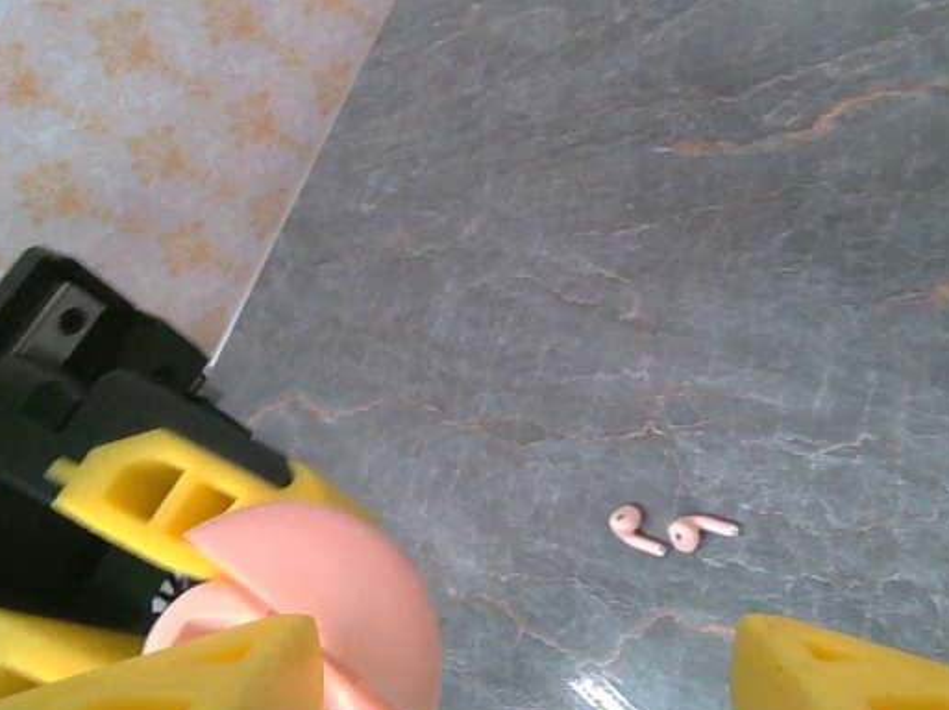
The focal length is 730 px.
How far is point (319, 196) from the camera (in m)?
0.65
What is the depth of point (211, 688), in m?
0.07
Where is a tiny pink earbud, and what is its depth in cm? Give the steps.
Pixel: (624, 520)
Edge pixels: (619, 509), (649, 554)
Size in pixels = √((649 - 619)² + (554 - 509)²) = 54 px
Real size ≈ 2.6 cm
Depth = focal length × real size / size in pixels = 730 × 2.6 / 54 = 35.1 cm
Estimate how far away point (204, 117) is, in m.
0.67
